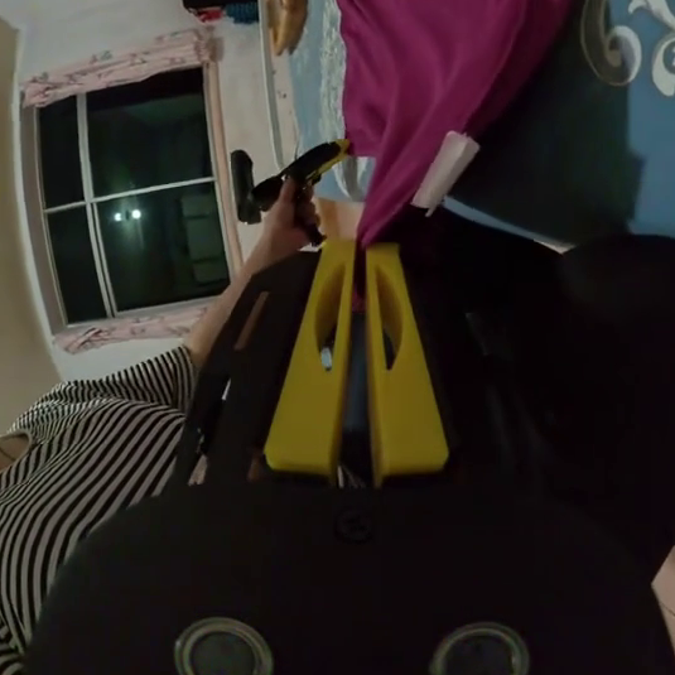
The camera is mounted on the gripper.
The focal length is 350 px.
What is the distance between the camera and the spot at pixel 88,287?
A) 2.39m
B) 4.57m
B) 4.57m
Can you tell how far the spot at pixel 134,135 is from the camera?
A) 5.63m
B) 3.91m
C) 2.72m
B) 3.91m
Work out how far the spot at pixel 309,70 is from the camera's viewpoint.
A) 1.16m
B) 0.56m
A) 1.16m
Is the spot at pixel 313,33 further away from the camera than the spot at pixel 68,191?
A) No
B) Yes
A) No
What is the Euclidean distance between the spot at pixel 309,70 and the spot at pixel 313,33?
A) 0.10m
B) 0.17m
B) 0.17m
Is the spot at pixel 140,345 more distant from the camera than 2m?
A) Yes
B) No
A) Yes
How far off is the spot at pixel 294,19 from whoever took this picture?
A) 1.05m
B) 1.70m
A) 1.05m
